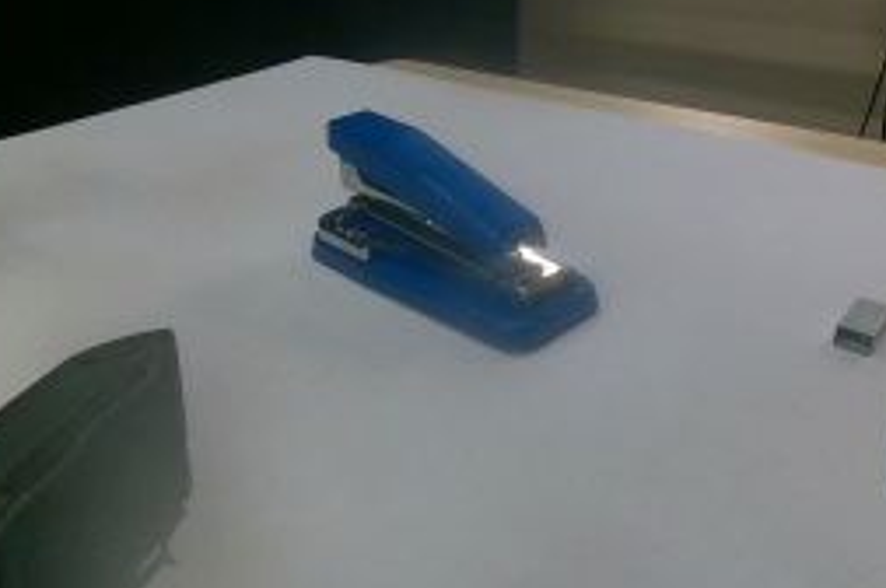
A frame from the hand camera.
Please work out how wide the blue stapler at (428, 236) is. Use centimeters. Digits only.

5.7

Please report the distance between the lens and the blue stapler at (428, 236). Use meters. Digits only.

0.305

